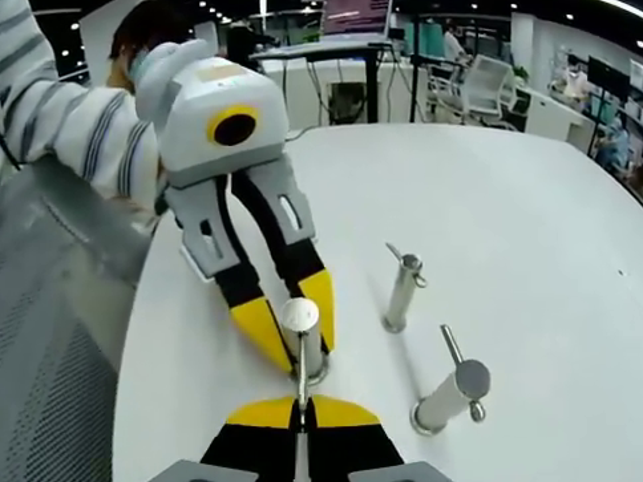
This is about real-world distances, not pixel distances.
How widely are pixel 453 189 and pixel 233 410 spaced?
352mm

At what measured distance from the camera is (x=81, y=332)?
177 mm

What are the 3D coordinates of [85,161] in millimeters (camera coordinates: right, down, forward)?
(-202, -79, 176)

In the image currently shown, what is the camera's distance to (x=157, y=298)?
0.217 metres

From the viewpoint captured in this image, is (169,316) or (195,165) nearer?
(195,165)

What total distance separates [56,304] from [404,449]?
296mm

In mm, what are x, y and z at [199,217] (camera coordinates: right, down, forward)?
(-70, -15, 153)

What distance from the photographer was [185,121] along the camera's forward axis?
114mm

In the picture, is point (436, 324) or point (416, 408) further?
point (436, 324)

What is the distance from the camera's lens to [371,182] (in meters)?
0.352

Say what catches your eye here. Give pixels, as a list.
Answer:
- cotter pin (304, 376)

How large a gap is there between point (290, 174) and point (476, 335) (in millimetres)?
179

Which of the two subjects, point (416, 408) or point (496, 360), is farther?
point (496, 360)

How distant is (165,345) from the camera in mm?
181

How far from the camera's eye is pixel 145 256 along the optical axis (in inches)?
10.65

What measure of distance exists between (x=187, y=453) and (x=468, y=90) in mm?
2487

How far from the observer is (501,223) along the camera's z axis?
289mm

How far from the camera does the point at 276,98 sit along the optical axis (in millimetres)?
129
